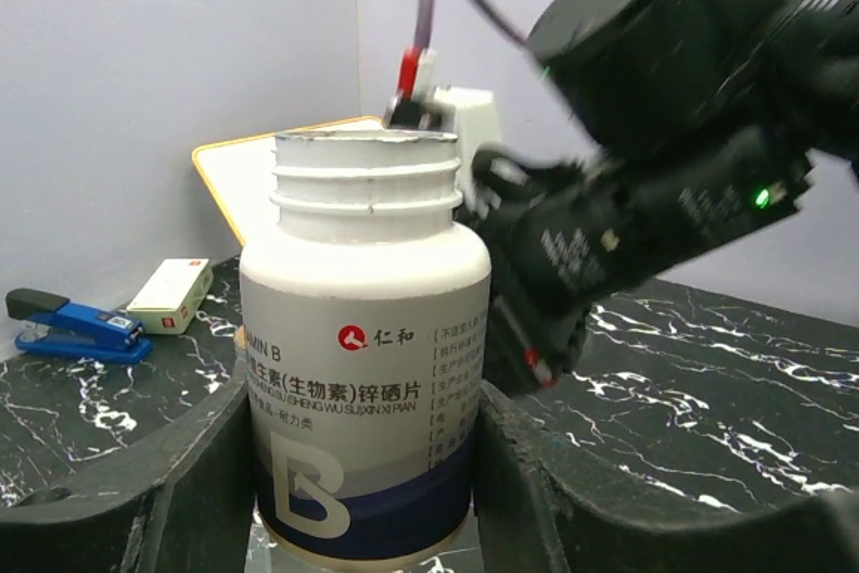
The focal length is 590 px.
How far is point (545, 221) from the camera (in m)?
0.25
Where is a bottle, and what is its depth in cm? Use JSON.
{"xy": [363, 287], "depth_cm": 9.6}
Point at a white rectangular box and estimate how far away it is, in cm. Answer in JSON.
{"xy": [165, 305], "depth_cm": 60.2}
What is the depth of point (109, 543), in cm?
6.3
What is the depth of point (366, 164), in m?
0.10
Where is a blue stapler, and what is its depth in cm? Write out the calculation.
Pixel: (63, 328)
Opposite edges: (10, 317), (150, 341)
Span in pixels = √((150 − 10)² + (341 − 317)²) = 142 px
Actual span ≈ 14.4 cm
Distance from the camera = focal length × actual span ÷ span in pixels = 590 × 14.4 ÷ 142 = 59.8 cm
